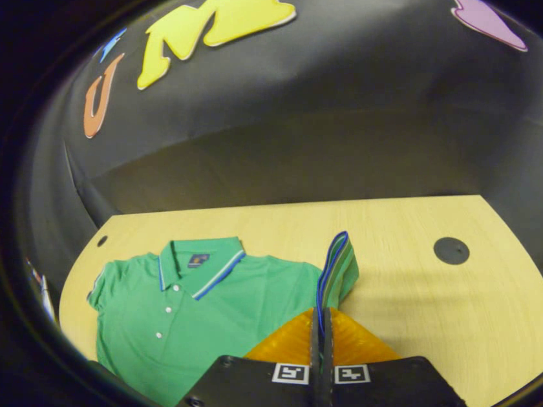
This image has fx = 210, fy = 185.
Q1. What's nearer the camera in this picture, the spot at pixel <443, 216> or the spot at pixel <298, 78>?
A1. spot at pixel <298, 78>

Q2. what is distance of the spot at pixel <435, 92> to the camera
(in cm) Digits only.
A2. 16.4

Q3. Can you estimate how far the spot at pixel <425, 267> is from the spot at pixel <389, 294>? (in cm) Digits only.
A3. 6.5

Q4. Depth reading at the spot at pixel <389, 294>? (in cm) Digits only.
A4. 17.9

